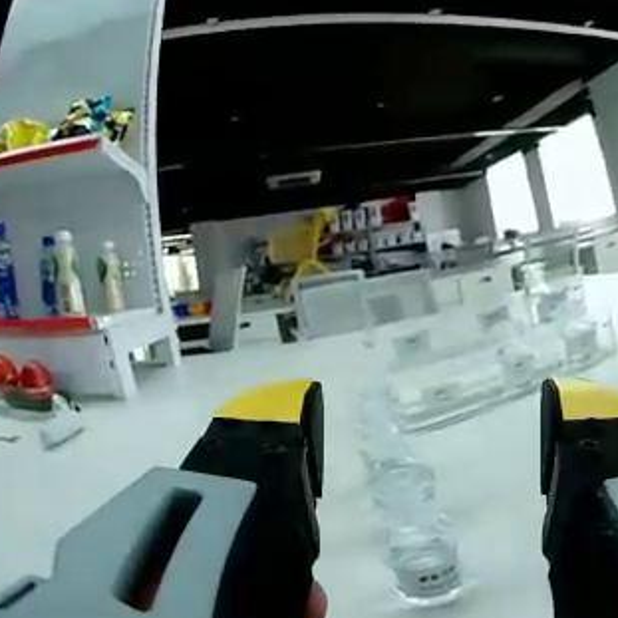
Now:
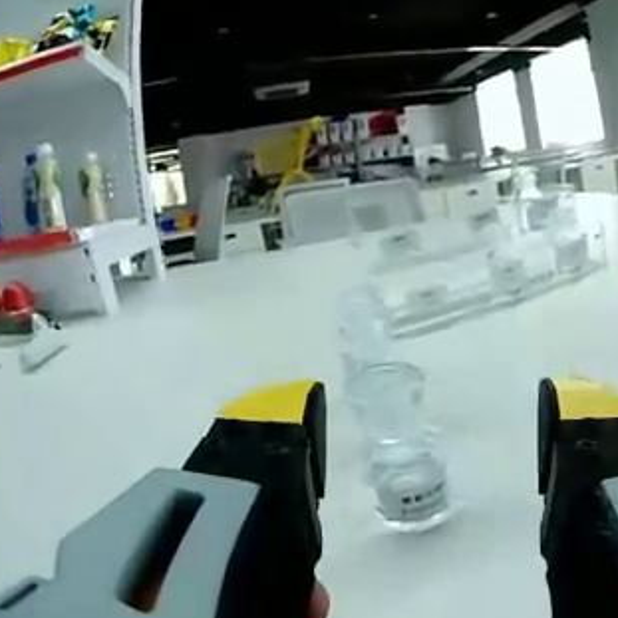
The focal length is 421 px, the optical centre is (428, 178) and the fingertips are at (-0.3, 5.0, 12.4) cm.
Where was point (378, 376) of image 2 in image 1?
[395, 478]
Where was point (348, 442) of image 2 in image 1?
[367, 527]
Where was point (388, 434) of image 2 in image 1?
[404, 523]
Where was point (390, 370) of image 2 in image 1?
[406, 472]
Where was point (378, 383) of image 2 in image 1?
[395, 483]
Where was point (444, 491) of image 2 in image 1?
[457, 571]
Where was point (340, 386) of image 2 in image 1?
[362, 483]
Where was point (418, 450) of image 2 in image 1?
[431, 536]
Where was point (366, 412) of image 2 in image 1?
[385, 506]
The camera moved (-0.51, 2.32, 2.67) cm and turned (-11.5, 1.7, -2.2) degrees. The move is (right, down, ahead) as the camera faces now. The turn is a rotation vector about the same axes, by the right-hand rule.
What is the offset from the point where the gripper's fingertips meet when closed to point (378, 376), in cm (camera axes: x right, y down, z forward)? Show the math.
Same point in image 1: (395, 478)
Lens distortion: too large to triangulate
Estimated depth ≈ 17.9 cm
Right of the camera ≈ -2.3 cm
Down from the camera ≈ 9.2 cm
From the fingertips = (right, down, depth) − fingertips = (-2.3, 9.2, 17.9) − (-0.3, 5.0, 12.4) = (-2.0, 4.2, 5.5) cm
Between the fingers? no
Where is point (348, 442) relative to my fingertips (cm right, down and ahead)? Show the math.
Same point in image 1: (367, 527)
Lens distortion: too large to triangulate
Estimated depth ≈ 25.1 cm
Right of the camera ≈ -5.6 cm
Down from the camera ≈ 18.6 cm
From the fingertips = (right, down, depth) − fingertips = (-5.6, 18.6, 25.1) − (-0.3, 5.0, 12.4) = (-5.3, 13.6, 12.7) cm
Between the fingers? no
